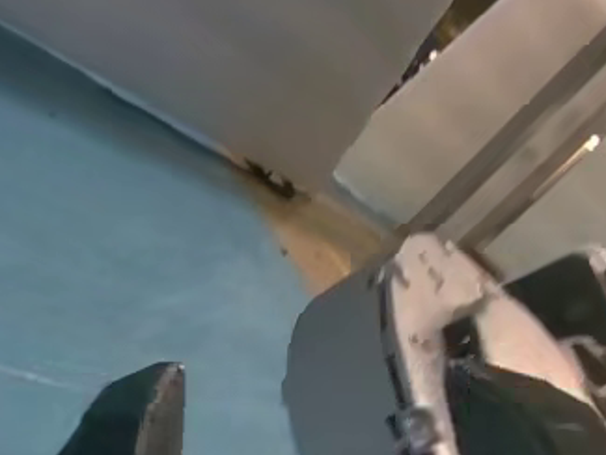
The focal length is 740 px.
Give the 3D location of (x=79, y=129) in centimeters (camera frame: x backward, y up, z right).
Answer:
(-56.5, 7.6, -17.3)

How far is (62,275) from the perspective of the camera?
14.77 inches

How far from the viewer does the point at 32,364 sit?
0.29 m

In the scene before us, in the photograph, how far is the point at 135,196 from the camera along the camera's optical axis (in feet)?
1.76

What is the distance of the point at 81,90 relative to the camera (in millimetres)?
641

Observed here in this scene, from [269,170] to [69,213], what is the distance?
409 mm

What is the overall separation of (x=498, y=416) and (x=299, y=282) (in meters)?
0.56

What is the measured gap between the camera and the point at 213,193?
67.1cm

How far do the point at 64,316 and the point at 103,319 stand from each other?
0.03 meters

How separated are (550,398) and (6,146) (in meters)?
0.43

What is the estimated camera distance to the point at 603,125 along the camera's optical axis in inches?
44.88

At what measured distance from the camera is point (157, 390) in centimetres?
8.9

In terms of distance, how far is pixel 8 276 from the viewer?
33.7 centimetres

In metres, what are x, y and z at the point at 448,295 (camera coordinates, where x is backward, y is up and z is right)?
(-0.156, -0.014, 0.030)

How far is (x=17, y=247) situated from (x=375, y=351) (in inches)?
11.36

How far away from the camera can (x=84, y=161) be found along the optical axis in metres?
0.53

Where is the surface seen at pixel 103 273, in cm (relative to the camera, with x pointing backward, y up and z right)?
(-41.0, -2.6, -11.3)
